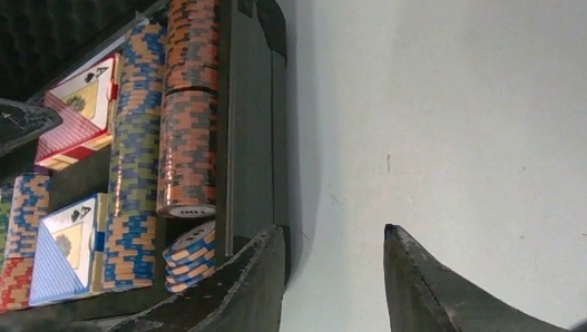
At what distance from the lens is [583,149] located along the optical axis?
0.188 metres

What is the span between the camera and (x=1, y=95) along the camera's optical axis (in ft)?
1.645

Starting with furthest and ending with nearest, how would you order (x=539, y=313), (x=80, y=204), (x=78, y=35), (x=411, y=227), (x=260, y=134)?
(x=78, y=35), (x=80, y=204), (x=260, y=134), (x=411, y=227), (x=539, y=313)

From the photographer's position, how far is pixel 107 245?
288 mm

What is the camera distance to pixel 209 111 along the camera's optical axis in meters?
0.274

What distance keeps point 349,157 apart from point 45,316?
0.250m

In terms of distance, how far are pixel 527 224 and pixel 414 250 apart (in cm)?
10.7

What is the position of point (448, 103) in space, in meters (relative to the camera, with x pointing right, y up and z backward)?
(0.078, 0.032, -0.236)

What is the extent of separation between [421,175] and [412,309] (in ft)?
0.506

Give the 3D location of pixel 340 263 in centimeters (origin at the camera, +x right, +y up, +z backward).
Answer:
(2.6, -5.3, -25.7)

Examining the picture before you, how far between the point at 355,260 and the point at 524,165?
0.097m

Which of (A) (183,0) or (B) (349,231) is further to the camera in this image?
(A) (183,0)

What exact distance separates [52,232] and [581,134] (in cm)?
34.5

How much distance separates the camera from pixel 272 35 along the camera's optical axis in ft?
1.013

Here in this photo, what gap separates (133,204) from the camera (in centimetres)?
29.0

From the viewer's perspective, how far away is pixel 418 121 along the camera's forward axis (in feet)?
0.806

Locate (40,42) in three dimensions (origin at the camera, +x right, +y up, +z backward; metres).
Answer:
(-0.213, 0.104, -0.427)

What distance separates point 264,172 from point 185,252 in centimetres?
6.1

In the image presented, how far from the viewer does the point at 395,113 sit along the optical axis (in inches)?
10.11

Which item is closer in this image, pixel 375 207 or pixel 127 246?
pixel 375 207

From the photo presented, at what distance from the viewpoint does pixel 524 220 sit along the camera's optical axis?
19.7 cm

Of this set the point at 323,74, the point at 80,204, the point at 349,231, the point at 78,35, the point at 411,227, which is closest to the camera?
the point at 411,227

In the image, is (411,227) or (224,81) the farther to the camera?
(224,81)
